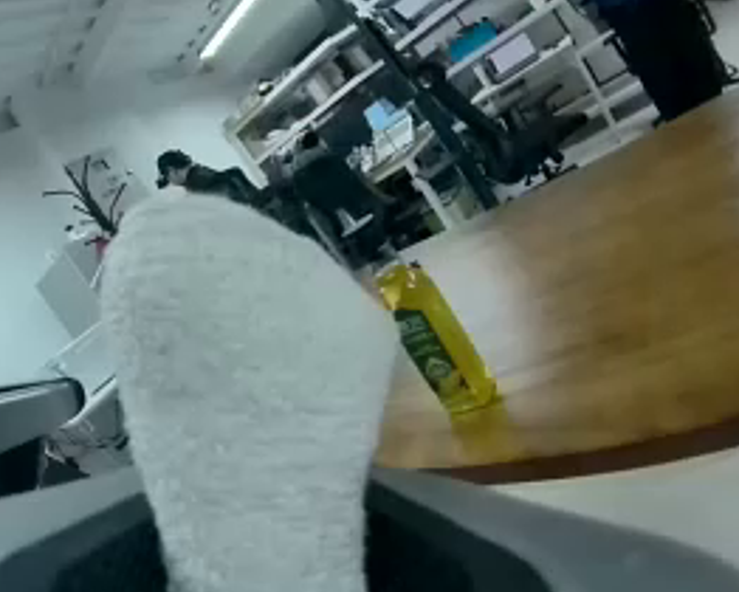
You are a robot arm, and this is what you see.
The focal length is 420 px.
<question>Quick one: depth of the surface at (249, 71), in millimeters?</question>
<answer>approximately 4041 mm</answer>
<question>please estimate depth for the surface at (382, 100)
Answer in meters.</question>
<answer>approximately 3.029 m</answer>
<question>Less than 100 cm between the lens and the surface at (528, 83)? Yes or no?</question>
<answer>no</answer>
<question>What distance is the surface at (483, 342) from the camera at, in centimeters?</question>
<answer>approximately 50.6 cm</answer>
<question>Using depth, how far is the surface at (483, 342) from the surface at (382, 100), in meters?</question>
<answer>approximately 2.941 m</answer>
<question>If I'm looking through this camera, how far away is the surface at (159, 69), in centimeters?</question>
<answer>approximately 332.7 cm</answer>
